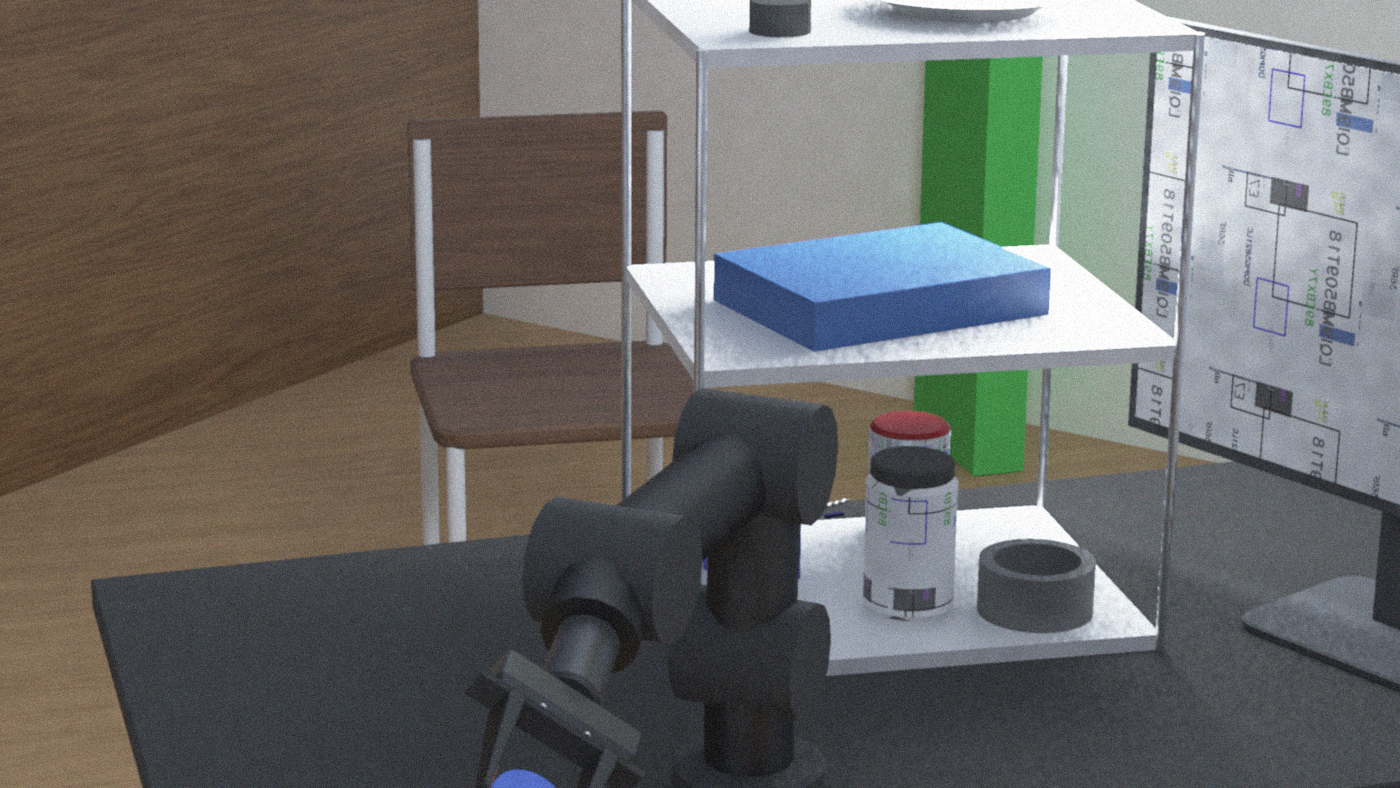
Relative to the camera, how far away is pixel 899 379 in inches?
229.44

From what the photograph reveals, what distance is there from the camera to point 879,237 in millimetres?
2440

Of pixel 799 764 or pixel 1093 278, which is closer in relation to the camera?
pixel 799 764

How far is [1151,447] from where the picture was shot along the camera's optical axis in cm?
554.0

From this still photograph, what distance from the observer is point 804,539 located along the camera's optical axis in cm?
257.3

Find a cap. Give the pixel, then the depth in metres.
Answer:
(780, 18), 2.171 metres

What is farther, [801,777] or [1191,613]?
[1191,613]

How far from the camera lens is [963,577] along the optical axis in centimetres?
248.7

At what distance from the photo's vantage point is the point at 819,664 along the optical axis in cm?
206.0

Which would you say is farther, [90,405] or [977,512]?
[90,405]

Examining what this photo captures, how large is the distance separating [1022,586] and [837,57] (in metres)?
0.500

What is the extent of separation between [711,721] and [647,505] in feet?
0.752

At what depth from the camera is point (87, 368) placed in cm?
536.1

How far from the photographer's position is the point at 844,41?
2.163m

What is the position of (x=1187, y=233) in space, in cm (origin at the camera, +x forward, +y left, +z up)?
(225.3, -39.5, 13.0)

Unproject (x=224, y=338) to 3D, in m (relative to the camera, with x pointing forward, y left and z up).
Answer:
(5.677, 0.970, 0.113)

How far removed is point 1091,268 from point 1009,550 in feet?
10.316

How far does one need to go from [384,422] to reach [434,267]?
1192 millimetres
